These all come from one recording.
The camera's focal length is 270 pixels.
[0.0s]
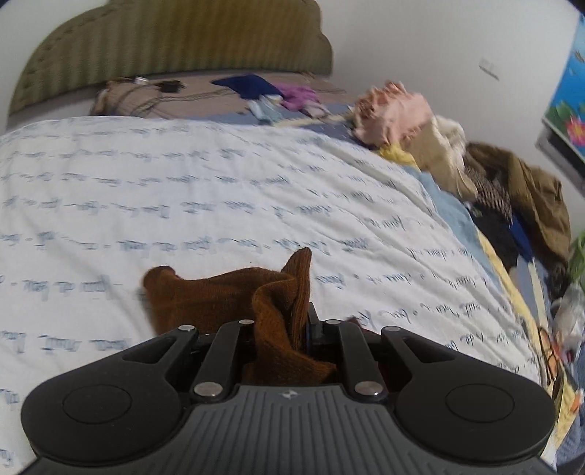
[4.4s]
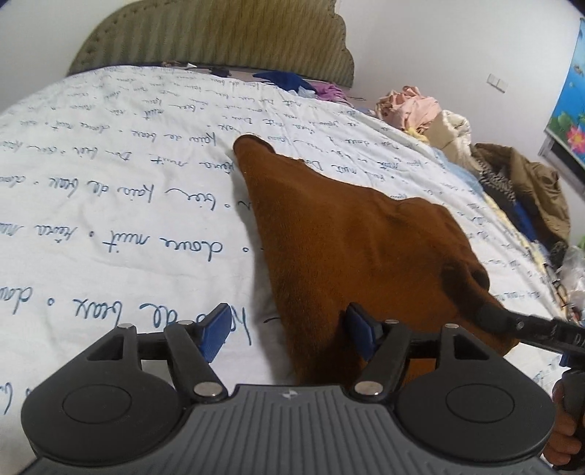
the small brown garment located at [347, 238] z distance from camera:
22.6 cm
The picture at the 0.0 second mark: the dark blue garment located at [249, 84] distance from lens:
91.1 cm
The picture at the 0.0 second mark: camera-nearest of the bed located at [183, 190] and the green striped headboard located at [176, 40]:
the bed
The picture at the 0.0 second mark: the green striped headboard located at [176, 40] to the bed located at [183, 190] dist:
98.4 cm
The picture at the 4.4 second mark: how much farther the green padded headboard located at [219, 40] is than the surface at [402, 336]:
96.0 cm
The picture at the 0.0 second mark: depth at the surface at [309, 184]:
47.0 cm
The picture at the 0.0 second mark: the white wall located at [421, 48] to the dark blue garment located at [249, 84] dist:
151.4 cm
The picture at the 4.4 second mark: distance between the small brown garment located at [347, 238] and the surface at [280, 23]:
158.0 cm
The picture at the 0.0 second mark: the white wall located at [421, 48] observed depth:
146.9 cm
